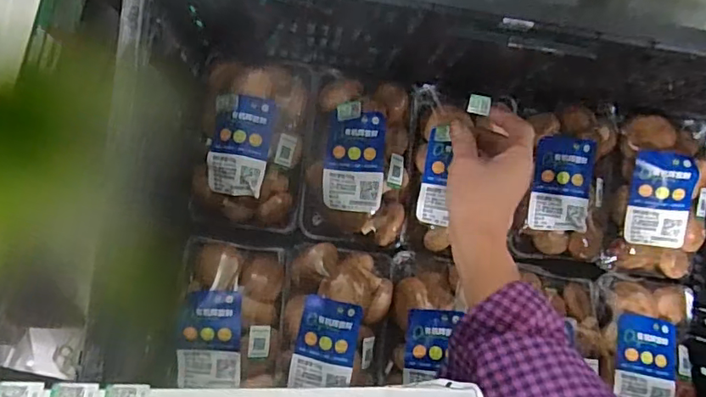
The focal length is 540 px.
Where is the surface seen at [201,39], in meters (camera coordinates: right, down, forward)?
(-0.149, -0.156, 0.527)

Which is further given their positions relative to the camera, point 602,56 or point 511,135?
point 602,56

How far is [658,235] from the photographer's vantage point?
58.0 centimetres

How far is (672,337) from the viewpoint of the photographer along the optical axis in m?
0.579

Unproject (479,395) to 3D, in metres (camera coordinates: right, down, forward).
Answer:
(0.067, 0.105, 0.285)

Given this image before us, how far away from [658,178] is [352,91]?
33.6cm

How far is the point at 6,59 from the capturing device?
41.9 centimetres

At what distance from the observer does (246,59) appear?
0.553 metres

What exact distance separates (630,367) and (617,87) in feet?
0.997

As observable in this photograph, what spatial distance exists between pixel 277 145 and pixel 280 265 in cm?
12.2

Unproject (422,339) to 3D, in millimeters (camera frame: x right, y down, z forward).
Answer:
(67, 138, 524)

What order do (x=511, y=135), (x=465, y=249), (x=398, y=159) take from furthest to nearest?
(x=398, y=159), (x=511, y=135), (x=465, y=249)

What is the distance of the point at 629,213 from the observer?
1.912 ft

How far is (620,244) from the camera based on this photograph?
0.594 meters

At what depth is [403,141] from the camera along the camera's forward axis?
1.855ft

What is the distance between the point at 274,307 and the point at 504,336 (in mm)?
248

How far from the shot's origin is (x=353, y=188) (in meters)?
0.527

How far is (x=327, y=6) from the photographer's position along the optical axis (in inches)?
16.48

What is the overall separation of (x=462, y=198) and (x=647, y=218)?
261 millimetres

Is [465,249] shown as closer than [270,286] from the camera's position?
Yes

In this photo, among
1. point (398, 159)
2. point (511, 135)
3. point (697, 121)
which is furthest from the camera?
point (697, 121)

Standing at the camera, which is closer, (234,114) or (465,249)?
(465,249)

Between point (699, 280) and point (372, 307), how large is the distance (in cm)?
38.1
